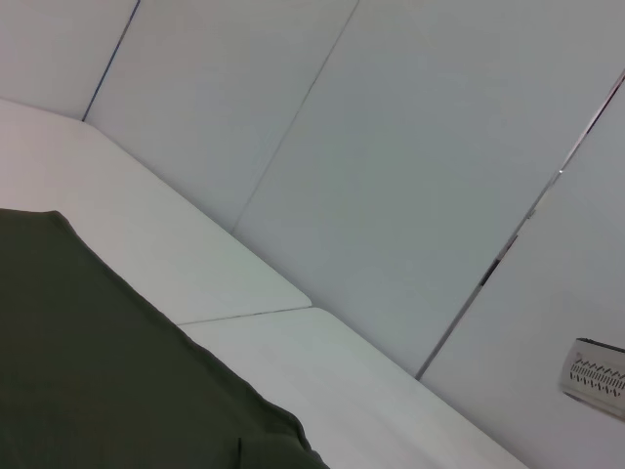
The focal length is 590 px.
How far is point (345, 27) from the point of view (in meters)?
0.901

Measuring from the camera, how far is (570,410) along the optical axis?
746mm

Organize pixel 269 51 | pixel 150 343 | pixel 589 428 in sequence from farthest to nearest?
pixel 269 51, pixel 589 428, pixel 150 343

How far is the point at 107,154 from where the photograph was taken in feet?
3.325

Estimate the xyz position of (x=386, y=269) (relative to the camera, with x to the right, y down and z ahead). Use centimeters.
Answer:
(11.7, 4.5, 86.0)

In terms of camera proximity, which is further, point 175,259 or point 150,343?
point 175,259

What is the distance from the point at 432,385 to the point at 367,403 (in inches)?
7.22

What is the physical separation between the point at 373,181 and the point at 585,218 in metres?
0.284

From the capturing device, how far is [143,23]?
1.080 meters

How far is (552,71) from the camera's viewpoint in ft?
2.505

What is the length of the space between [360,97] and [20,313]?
1.891 feet

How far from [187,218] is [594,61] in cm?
60.4

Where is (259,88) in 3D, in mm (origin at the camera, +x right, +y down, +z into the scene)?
(-75, -243, 968)

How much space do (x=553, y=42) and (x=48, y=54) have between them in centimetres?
77.3

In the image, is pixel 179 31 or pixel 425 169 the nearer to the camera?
pixel 425 169

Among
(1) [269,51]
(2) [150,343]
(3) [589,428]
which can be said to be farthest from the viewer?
(1) [269,51]

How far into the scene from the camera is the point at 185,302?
0.658 metres

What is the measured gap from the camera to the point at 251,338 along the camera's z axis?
0.664 metres

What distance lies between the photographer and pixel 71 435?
0.388 meters

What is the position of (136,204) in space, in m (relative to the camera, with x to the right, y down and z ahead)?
(-0.245, -0.048, 0.865)

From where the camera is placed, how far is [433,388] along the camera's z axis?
0.823m

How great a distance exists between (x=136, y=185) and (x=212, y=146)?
0.146 metres

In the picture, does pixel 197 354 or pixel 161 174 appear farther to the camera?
pixel 161 174
